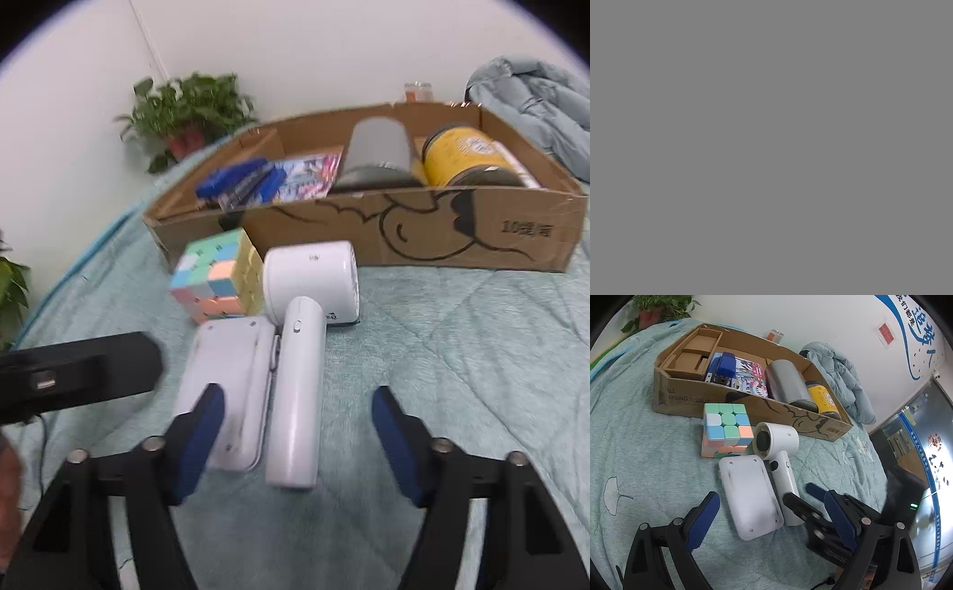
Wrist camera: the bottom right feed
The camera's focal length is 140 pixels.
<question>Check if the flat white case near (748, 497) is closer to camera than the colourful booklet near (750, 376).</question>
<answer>yes</answer>
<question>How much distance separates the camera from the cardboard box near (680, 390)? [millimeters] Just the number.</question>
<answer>147</answer>
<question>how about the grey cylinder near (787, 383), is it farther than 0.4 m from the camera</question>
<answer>no</answer>
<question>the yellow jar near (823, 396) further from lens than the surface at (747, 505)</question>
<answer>yes</answer>
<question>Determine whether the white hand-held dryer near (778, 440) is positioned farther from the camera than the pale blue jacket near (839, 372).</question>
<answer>no</answer>
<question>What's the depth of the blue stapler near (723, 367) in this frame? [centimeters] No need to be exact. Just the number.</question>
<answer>16</answer>
